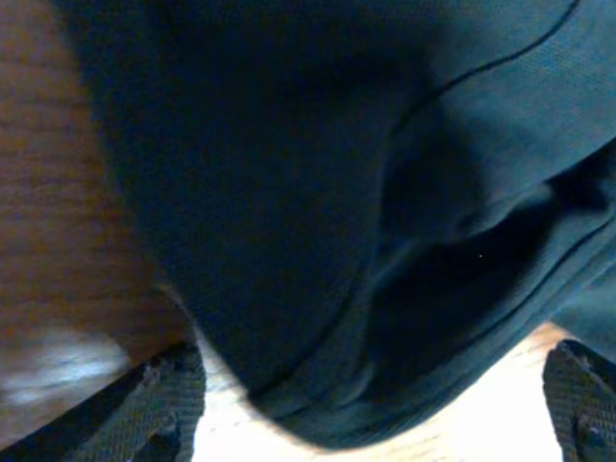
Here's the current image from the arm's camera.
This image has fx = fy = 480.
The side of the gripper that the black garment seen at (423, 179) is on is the right.
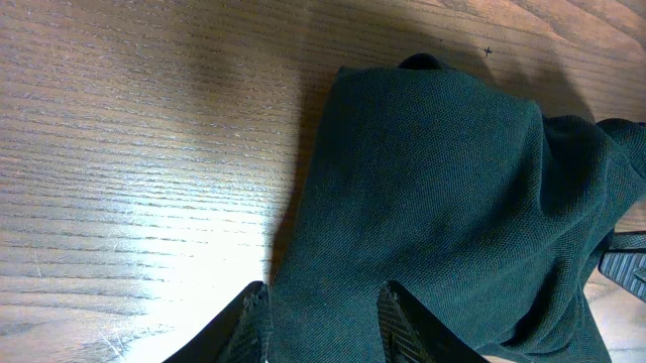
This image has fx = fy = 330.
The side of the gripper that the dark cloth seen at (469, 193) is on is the right.
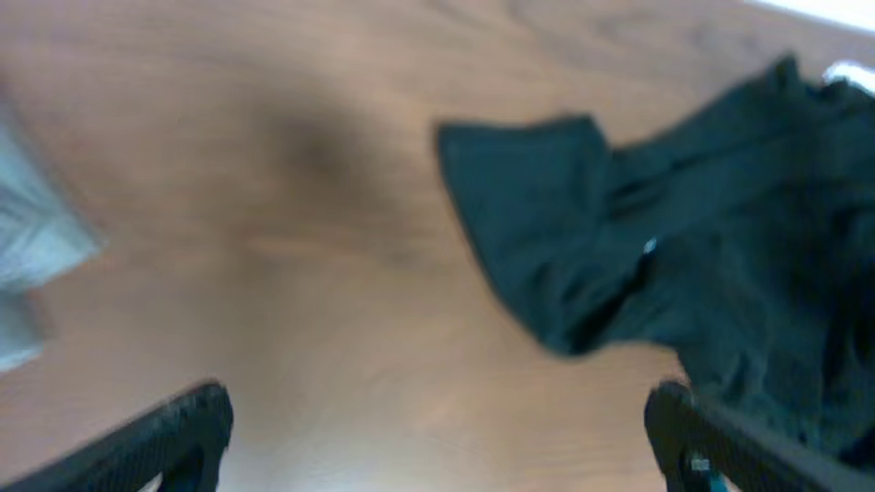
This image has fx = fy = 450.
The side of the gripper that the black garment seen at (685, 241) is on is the right.
